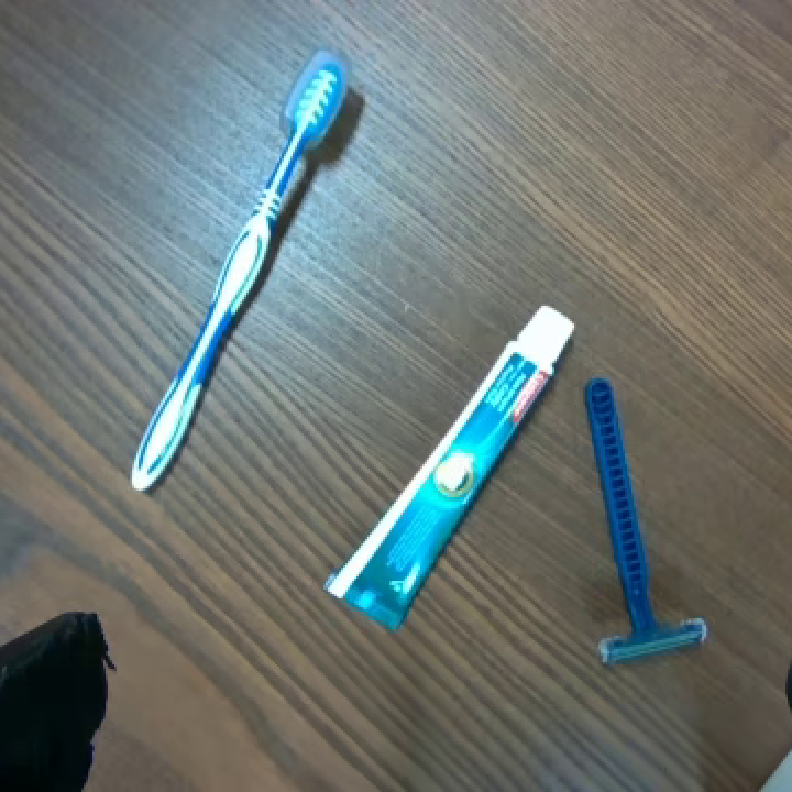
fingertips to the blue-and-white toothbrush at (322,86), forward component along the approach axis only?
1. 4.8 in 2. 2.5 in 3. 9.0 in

3.

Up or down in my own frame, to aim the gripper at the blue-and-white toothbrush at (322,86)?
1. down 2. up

2.

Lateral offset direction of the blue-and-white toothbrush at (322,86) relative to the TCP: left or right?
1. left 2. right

1.

